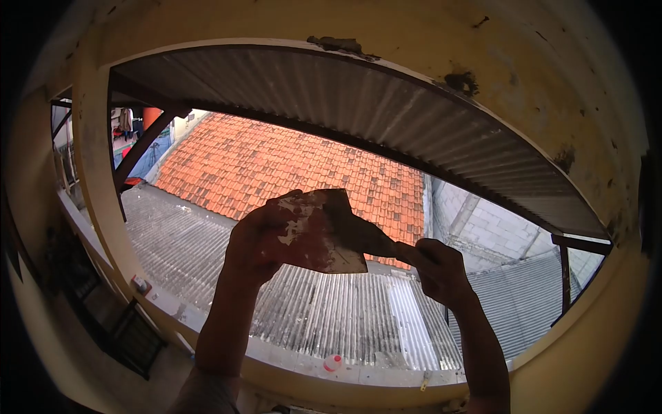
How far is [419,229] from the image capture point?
4546 mm

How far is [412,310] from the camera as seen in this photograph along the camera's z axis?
285.4 cm

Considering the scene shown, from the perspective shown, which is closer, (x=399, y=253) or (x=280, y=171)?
(x=399, y=253)

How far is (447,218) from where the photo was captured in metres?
4.66

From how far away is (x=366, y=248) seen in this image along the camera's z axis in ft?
0.85

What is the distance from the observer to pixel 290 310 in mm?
2459

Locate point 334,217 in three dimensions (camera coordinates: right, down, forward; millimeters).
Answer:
(7, 18, 300)

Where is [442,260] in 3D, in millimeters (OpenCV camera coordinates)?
(161, 80, 267)

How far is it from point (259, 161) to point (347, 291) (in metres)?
3.62

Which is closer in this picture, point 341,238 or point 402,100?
point 341,238

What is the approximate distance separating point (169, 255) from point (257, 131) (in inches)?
165.15

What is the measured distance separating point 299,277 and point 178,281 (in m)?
1.85

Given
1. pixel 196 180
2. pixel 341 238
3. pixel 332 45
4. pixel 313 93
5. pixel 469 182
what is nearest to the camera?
pixel 341 238

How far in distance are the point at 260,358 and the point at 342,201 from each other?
1128 mm

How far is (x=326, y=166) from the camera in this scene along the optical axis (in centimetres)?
508.8

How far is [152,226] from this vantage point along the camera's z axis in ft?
9.23

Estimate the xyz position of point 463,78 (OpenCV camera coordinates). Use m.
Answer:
(0.247, -0.233, 0.285)

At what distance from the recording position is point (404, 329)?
2.50 metres

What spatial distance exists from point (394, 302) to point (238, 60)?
3365mm

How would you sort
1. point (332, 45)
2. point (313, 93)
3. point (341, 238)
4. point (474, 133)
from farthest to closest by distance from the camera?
1. point (313, 93)
2. point (474, 133)
3. point (332, 45)
4. point (341, 238)

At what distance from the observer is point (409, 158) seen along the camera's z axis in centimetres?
122.8

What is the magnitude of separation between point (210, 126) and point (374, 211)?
18.017 feet
